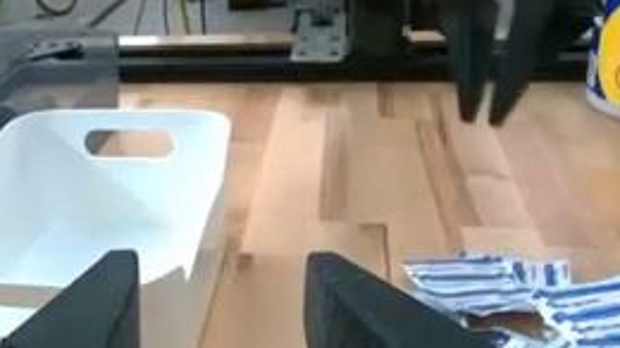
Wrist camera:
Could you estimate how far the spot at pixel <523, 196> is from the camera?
Looks like 53.8 cm.
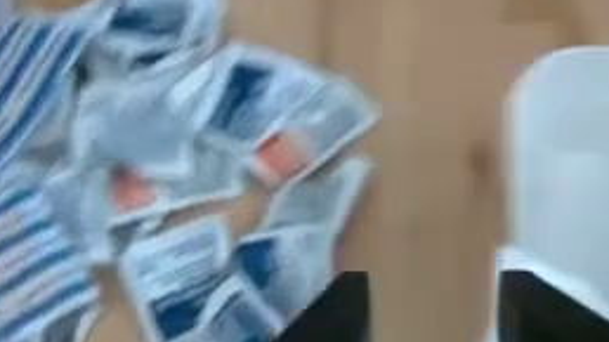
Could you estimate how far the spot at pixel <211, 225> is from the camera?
Looks like 32.5 cm.
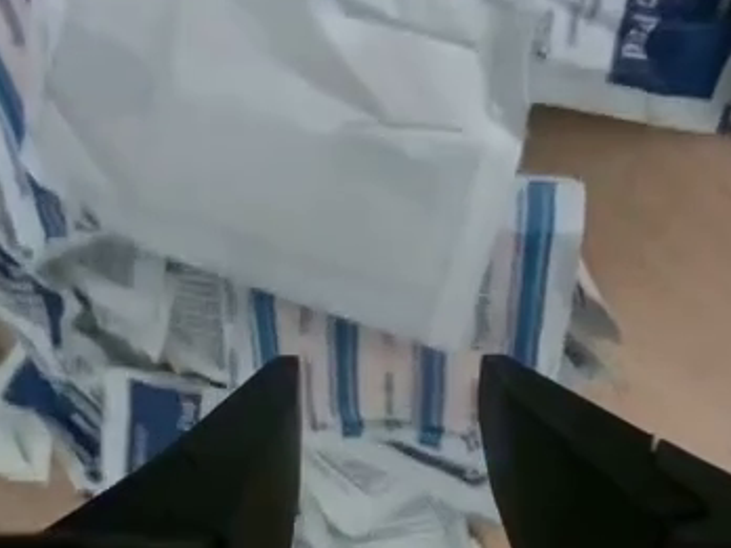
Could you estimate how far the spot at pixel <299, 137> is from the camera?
Looks like 11.5 cm.
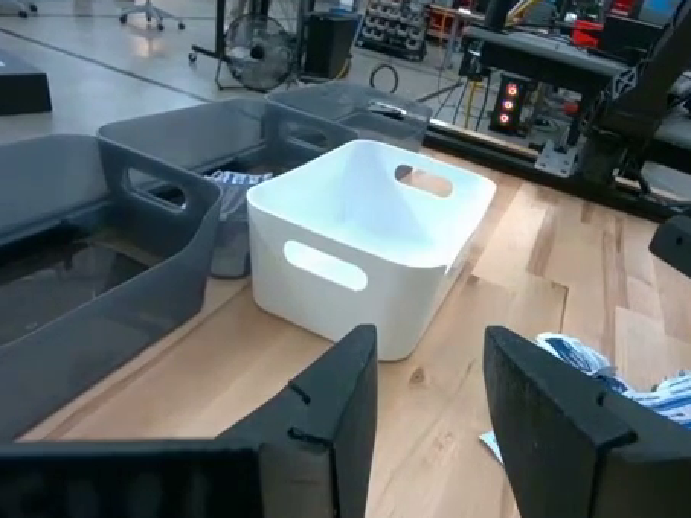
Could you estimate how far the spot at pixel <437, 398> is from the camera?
Looks like 30.6 cm.
